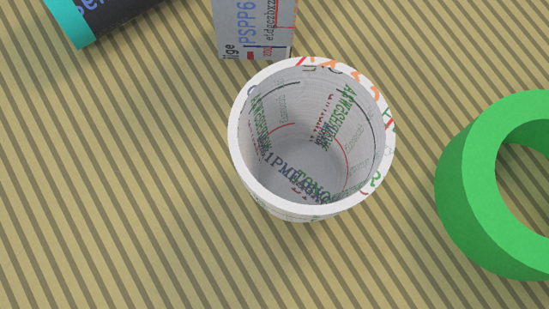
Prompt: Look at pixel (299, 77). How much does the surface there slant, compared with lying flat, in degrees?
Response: 86

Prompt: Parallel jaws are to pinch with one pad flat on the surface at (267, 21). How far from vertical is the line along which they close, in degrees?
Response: 90

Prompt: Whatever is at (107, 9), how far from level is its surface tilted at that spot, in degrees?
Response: 67

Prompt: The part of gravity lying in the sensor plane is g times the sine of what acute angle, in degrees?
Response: 17

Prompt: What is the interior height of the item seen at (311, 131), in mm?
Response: 88

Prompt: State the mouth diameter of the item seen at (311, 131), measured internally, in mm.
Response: 75

